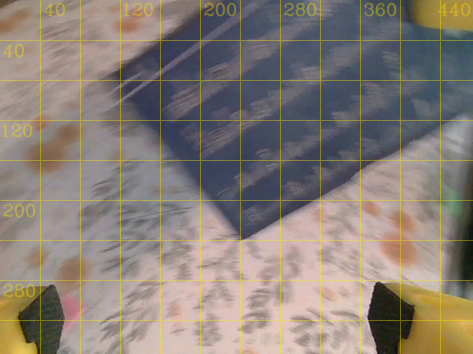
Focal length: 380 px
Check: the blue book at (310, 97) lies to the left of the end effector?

no

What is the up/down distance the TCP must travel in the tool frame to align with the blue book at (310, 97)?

up: 1.9 centimeters

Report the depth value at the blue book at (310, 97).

around 19.1 centimeters

